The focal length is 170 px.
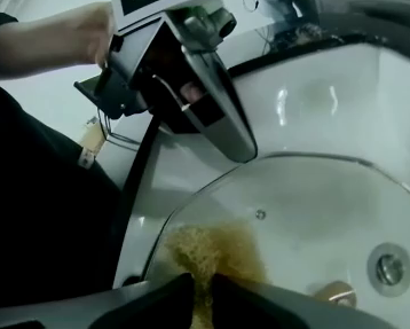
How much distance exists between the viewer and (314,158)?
20.2cm

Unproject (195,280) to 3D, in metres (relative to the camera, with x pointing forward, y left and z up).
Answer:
(0.096, 0.006, -0.074)

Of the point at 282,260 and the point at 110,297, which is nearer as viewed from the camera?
the point at 110,297

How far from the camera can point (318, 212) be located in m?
0.174

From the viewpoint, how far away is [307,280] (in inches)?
5.19

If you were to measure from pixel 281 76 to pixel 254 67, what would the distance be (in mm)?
36

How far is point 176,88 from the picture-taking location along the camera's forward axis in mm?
124

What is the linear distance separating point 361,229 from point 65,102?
1.968 meters

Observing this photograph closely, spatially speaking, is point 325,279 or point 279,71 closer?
point 325,279

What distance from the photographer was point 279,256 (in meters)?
0.155

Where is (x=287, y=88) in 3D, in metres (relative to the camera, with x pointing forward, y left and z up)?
(0.209, -0.104, 0.099)

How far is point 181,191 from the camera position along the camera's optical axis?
0.180m

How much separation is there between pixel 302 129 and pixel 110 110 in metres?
0.222

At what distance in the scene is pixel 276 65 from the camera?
0.660ft

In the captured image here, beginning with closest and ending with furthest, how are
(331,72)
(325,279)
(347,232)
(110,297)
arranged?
(110,297) < (325,279) < (347,232) < (331,72)

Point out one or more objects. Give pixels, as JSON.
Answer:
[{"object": "glass pot lid", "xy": [349, 212]}]

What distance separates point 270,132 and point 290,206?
0.323 ft

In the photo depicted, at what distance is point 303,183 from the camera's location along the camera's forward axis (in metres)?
0.196
